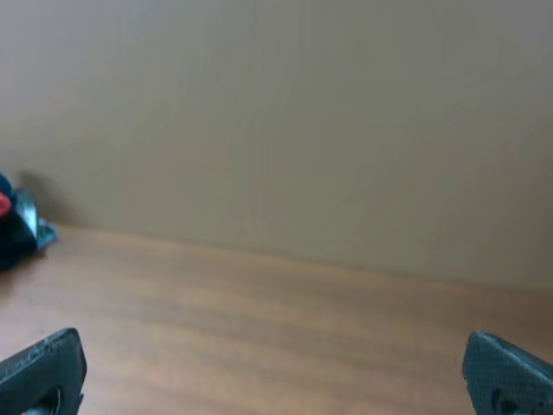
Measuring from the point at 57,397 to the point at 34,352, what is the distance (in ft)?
0.043

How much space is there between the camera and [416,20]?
1.582ft

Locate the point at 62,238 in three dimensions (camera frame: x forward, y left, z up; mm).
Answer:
(757, 406, -59)

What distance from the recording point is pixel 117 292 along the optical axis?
1.913 ft

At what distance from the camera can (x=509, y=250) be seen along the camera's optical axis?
0.554 m

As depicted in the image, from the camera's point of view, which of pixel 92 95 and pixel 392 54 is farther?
pixel 92 95

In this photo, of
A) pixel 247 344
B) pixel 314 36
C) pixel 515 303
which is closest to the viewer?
pixel 247 344

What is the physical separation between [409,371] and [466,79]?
0.360m

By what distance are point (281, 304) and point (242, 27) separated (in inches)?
15.41

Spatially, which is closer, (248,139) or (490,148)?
(490,148)

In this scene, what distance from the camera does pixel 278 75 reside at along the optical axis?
0.557 m

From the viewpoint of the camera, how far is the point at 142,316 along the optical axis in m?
0.525

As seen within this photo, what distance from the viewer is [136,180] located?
2.297 ft

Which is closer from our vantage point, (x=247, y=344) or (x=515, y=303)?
(x=247, y=344)

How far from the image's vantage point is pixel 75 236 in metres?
0.765

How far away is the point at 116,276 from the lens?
2.055 feet

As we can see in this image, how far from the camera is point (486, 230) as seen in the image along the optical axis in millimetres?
552

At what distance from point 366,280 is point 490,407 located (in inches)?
22.26

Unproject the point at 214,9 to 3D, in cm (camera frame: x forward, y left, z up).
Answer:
(54.8, 8.6, 27.6)

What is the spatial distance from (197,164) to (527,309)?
54.6 cm

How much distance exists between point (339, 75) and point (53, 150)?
541mm

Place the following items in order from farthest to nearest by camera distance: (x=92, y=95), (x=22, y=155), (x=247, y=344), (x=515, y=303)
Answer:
1. (x=22, y=155)
2. (x=92, y=95)
3. (x=515, y=303)
4. (x=247, y=344)

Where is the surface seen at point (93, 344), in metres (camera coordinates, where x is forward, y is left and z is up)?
(0.470, 0.216, -0.163)
